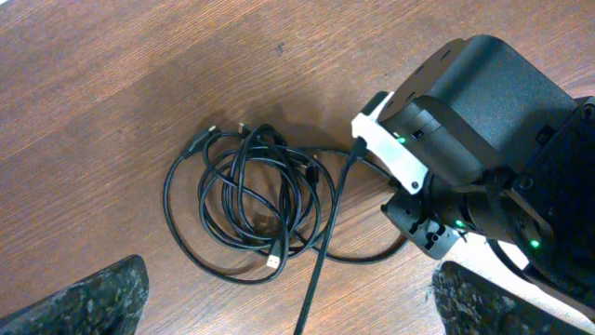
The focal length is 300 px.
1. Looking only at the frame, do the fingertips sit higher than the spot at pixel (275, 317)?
yes
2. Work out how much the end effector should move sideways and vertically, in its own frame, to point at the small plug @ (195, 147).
11.6 centimeters to the left, 5.7 centimeters down
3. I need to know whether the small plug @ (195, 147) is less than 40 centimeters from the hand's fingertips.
yes
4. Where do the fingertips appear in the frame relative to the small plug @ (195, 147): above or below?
below
